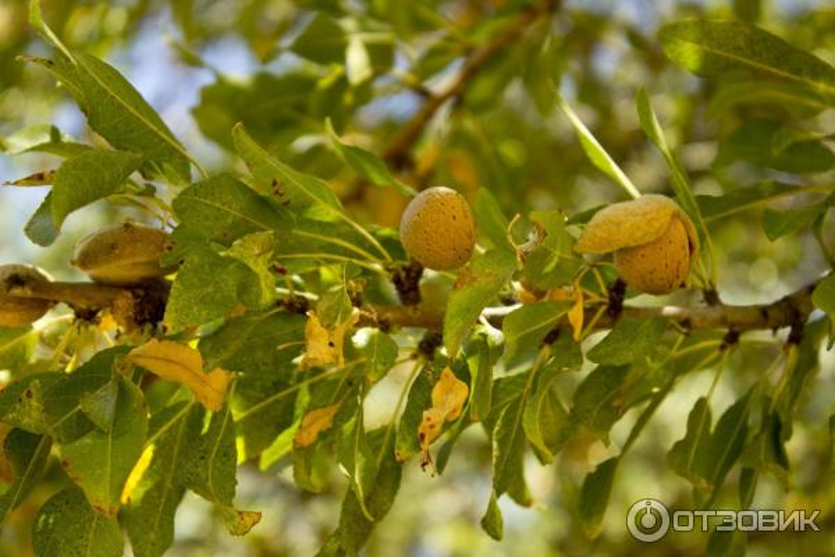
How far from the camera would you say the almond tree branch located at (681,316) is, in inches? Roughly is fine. Its depth is about 23 in.
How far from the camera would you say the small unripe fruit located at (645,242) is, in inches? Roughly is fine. Its depth is about 21 in.
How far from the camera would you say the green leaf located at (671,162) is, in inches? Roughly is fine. Its depth is about 23 in.
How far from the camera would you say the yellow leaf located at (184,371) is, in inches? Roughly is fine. Its depth is about 21 in.
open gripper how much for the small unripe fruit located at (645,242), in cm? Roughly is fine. Probably around 3 cm.
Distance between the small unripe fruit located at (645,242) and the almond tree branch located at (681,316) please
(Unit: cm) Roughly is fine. Looks like 6 cm.
